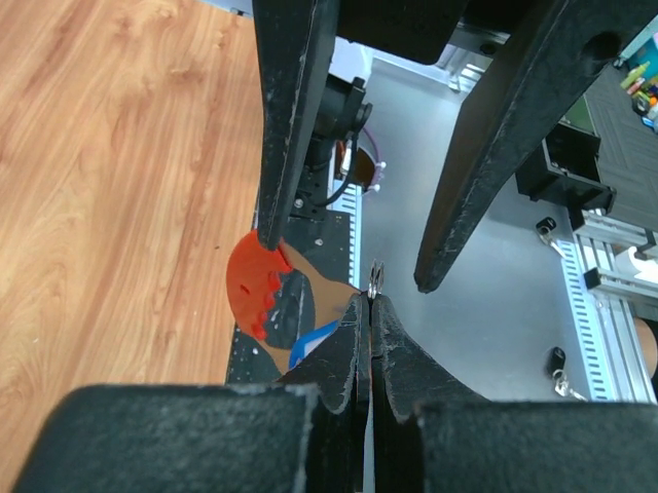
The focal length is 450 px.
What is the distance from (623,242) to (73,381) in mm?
803

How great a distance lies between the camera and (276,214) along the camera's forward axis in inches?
4.94

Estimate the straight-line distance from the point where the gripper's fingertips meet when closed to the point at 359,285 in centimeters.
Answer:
37.7

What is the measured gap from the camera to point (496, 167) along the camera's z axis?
11.2 cm

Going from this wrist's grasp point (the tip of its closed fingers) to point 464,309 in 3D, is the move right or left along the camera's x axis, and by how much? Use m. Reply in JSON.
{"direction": "right", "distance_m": 0.160}

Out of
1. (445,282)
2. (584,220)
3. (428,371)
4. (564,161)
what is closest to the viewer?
(428,371)

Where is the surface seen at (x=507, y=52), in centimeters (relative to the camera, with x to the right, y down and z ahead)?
(4.8, -5.2, 11.5)

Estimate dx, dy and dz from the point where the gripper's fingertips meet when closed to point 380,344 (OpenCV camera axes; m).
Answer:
(-0.002, 0.003, -0.050)

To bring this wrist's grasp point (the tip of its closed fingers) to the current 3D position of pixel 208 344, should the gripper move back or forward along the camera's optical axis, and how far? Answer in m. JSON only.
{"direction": "forward", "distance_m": 0.295}

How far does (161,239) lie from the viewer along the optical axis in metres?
0.480

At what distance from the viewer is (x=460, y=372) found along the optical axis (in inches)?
20.16

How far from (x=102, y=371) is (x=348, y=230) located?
29.6 cm

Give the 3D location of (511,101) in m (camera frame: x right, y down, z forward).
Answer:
(0.044, -0.035, 0.103)

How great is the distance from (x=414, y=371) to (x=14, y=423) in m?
0.406

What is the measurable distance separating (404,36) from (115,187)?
429mm

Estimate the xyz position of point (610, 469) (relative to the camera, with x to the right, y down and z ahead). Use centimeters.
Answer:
(1.9, 1.5, 2.8)

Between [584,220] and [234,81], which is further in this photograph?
[584,220]

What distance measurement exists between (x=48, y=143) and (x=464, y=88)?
0.640 m

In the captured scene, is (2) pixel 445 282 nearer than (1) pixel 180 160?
No

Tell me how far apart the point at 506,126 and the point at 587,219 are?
0.702m

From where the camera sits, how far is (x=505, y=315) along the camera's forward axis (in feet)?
1.884

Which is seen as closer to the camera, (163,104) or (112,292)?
(112,292)

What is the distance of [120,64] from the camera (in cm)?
56.9

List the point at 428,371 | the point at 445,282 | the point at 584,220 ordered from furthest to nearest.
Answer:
the point at 584,220 → the point at 445,282 → the point at 428,371

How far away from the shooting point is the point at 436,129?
0.710 meters

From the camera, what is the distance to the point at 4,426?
36.8 cm

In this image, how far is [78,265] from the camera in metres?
0.442
